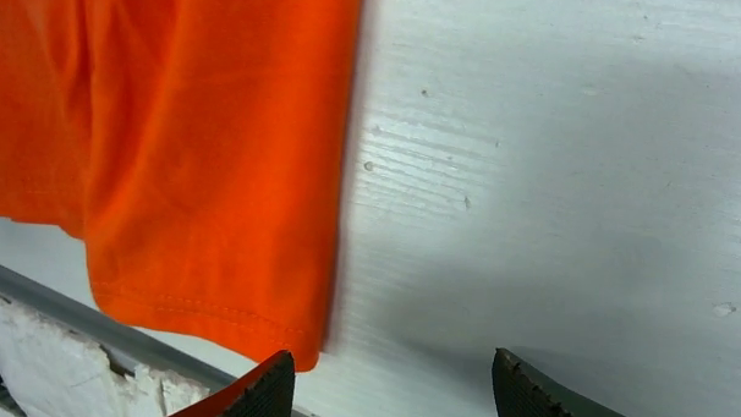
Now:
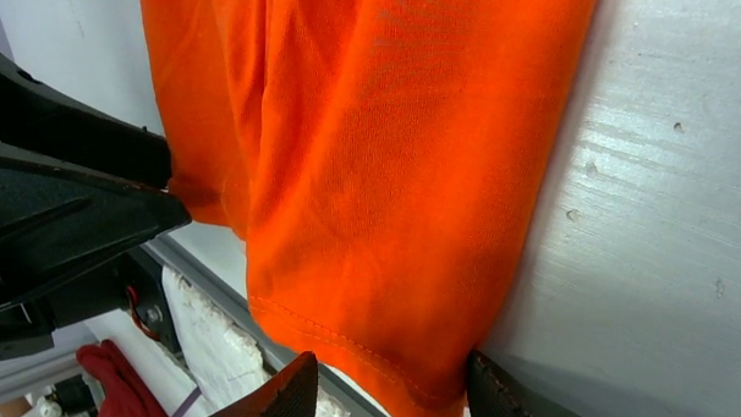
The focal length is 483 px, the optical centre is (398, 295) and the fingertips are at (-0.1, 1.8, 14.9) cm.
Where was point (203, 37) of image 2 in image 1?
[10, 44]
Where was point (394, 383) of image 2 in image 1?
[254, 331]
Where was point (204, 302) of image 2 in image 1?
[31, 316]
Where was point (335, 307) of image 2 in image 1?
[186, 276]
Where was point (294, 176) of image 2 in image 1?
[130, 155]
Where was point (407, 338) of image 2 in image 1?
[259, 290]
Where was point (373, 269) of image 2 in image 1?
[218, 235]
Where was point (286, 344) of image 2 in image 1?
[138, 324]
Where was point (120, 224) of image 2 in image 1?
out of view
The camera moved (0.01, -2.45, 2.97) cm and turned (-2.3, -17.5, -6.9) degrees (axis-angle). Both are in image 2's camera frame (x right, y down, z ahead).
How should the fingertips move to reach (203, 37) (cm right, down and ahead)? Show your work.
In image 1: (10, 44)
Lens distortion: small
With the camera's turn undone = (10, 44) rotated by (2.3, 17.5, 6.9) degrees = (232, 30)
Disparity in x = 232 − 203 = 29 px
Pixels from centre = 232 − 398 = -166 px
Depth = (focal length × move right − pixels from centre × move ahead) ÷ disparity = (483 × 0.01 − (-166) × 2.97) ÷ 29 = (4.83 − (-493.02)) ÷ 29 = 497.85 ÷ 29 = 17.2 cm
Right of the camera ≈ -7.1 cm
Down from the camera ≈ -9.3 cm
From the fingertips = (right, down, depth) − fingertips = (-7.1, -9.3, 17.2) − (-0.1, 1.8, 14.9) = (-7.0, -11.1, 2.3) cm
Between the fingers? no
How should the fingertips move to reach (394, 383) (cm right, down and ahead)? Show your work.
In image 1: (254, 331)
Lens distortion: small
With the camera's turn undone = (254, 331) rotated by (2.3, 17.5, 6.9) degrees = (403, 302)
Disparity in y = 302 − 383 = -81 px
Pixels from centre = 302 − 295 = 7 px
Depth = (focal length × move down − pixels from centre × move ahead) ÷ disparity = (483 × (-2.45) − 7 × 2.97) ÷ (-81) = (-1183.35 − 20.79) ÷ (-81) = -1204.14 ÷ (-81) = 14.9 cm
Right of the camera = (x − centre x) × depth ÷ focal length = (394 − 398) × 14.9 ÷ 483 = -0.1 cm
Down from the camera = (y − centre y) × depth ÷ focal length = (383 − 295) × 14.9 ÷ 483 = 2.7 cm
From the fingertips = (right, down, depth) − fingertips = (-0.1, 2.7, 14.9) − (-0.1, 1.8, 14.9) = (0.0, 0.9, 0.0) cm
Between the fingers? yes
